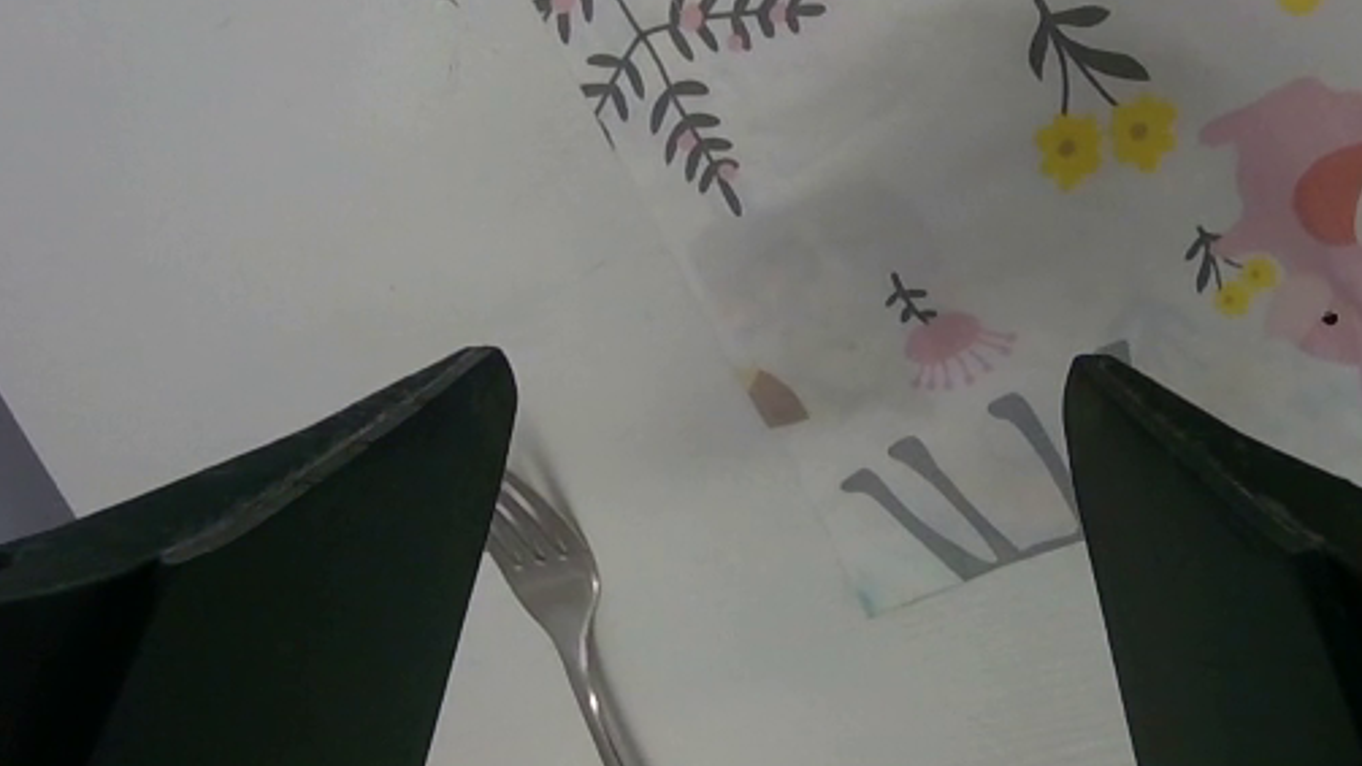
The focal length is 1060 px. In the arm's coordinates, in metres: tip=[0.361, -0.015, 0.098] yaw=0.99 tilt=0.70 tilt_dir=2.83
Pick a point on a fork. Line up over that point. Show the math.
Fork: at (540, 548)
Spot straight below the gripper: (884, 257)
Error right in the picture ≈ -0.089 m
Error up in the picture ≈ -0.083 m
Picture right, in the arm's axes = (cos(yaw), sin(yaw)) = (cos(0.99), sin(0.99)) = (0.549, 0.836)
Picture up, in the arm's axes = (-sin(yaw), cos(yaw)) = (-0.836, 0.549)
Move = error right · picture right + error up · picture up = -0.089 · (0.549, 0.836) + (-0.083) · (-0.836, 0.549) = (0.021, -0.120) m
Goal = tip + move = (0.361, -0.015) + (0.021, -0.120) = (0.382, -0.135) m
Length of the move = √(0.021² + (-0.120)²) = 0.122 m
Already lined up (within 0.02 m)? 0.122 ≥ 0.02, so no
